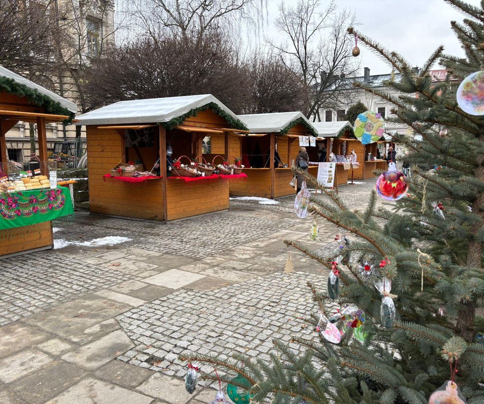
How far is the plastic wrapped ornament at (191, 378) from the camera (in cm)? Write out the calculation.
Edge pixels: (193, 365), (189, 393)
Real span ≈ 16.1 cm
Span in the image = √((193 - 189)² + (393 - 365)²) = 28 px
Focal length ≈ 390 px
Depth = focal length · real span / span in the image = 390 · 16.1 / 28 = 224.3 cm
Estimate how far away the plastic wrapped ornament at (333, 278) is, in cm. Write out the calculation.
Edge pixels: (333, 261), (333, 300)
Real span ≈ 19.8 cm
Span in the image = 300 - 261 = 39 px
Depth = focal length · real span / span in the image = 390 · 19.8 / 39 = 198.0 cm
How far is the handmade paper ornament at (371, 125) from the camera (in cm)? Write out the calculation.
Edge pixels: (369, 111), (369, 144)
Real span ≈ 19.3 cm
Span in the image = 144 - 111 = 33 px
Depth = focal length · real span / span in the image = 390 · 19.3 / 33 = 228.1 cm
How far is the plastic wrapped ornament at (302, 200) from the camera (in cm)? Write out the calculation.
Edge pixels: (304, 181), (299, 218)
Real span ≈ 22.5 cm
Span in the image = √((304 - 299)² + (218 - 181)²) = 37 px
Depth = focal length · real span / span in the image = 390 · 22.5 / 37 = 237.2 cm
